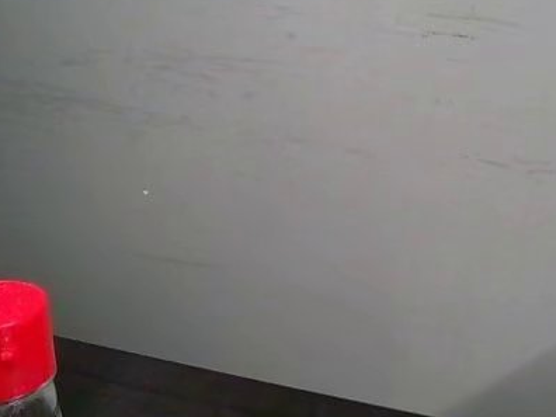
<question>the spot at (180, 372) further than 0.9 m from cam</question>
<answer>No.</answer>
<question>The spot at (376, 416) vs the spot at (98, 14): is the first one nearer the camera?</question>
<answer>Yes.</answer>
<question>What's the distance to the spot at (145, 219) from the camera position? A rough figure will do.</question>
<answer>0.73 m.</answer>
